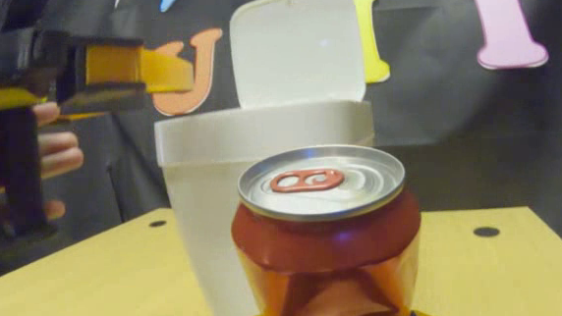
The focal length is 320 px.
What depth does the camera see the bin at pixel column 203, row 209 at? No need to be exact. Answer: Roughly 28 centimeters
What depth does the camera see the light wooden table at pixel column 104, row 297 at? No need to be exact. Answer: Roughly 45 centimeters
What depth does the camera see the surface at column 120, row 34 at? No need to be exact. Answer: Roughly 115 centimeters
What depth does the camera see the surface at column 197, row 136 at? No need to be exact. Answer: Roughly 27 centimeters
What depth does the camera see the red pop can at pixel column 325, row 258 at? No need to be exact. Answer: Roughly 8 centimeters
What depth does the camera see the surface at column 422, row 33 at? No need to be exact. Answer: Roughly 61 centimeters
